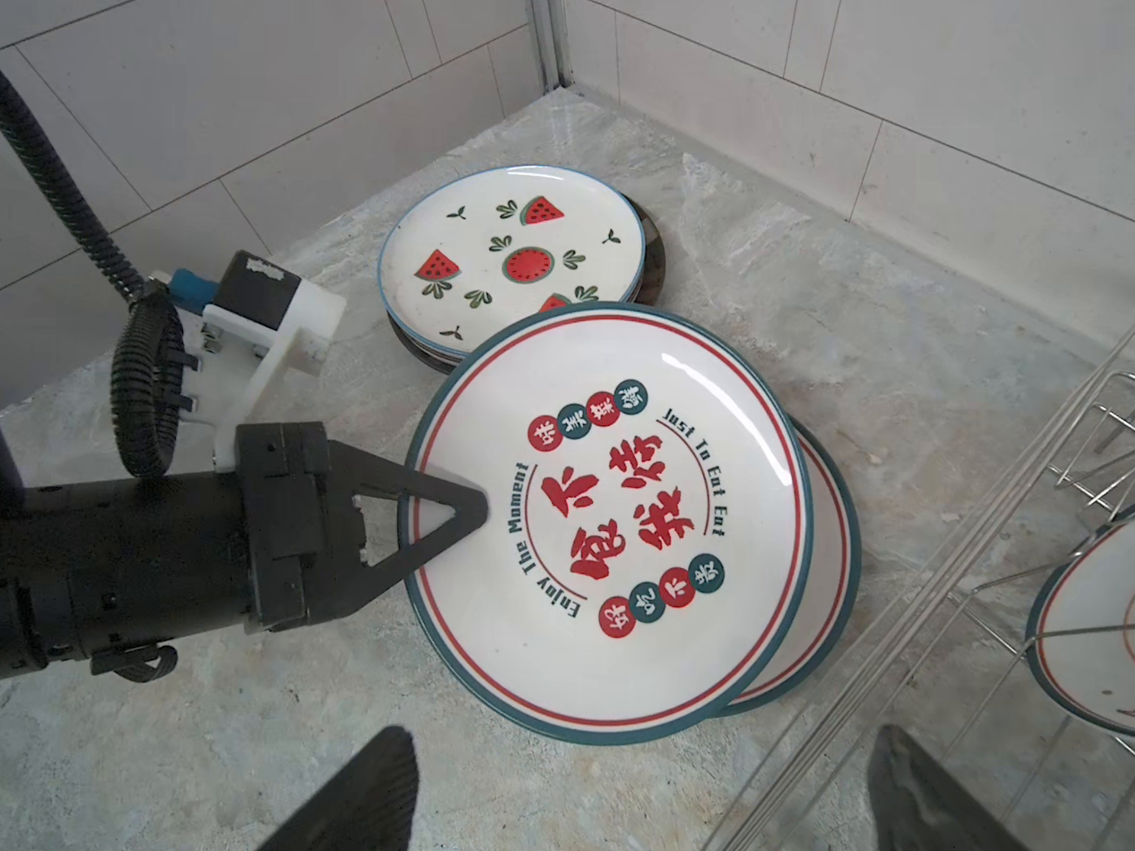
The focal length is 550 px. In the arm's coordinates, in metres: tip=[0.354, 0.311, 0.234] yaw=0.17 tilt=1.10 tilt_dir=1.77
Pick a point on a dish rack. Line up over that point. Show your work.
Dish rack: at (1114, 806)
Where the gripper would land: (644, 832)
Offset right in the image ~ 0.226 m
Offset up in the image ~ 0.006 m
Image right, in the arm's axes = (cos(yaw), sin(yaw)) = (cos(0.17), sin(0.17)) = (0.986, 0.169)
Image up, in the arm's axes = (-sin(yaw), cos(yaw)) = (-0.169, 0.986)
Move = offset right * image right + offset up * image up = 0.226 * (0.986, 0.169) + 0.006 * (-0.169, 0.986) = (0.222, 0.044) m
Target = tip + move = (0.354, 0.311) + (0.222, 0.044) = (0.576, 0.355) m
Length of the move = sqrt(0.222**2 + 0.044**2) = 0.226 m
Lined up before the move (within 0.02 m)? 0.226 >= 0.02, so no
